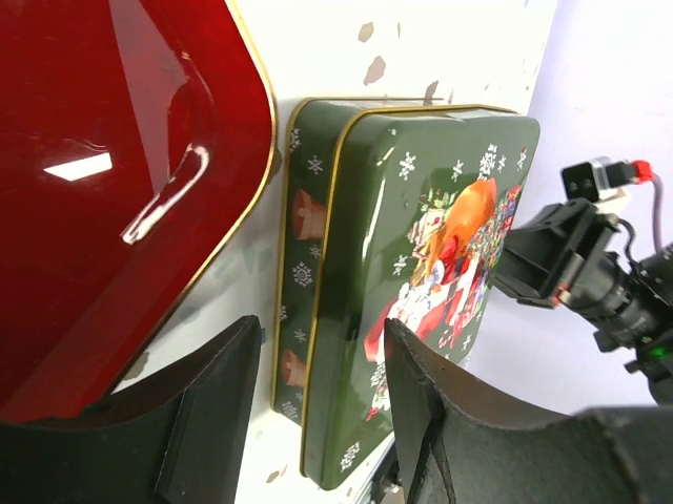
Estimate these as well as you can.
the red tray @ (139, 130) depth (from camera) ... 11 cm
the red tray side relative to gripper (left/right) ... left
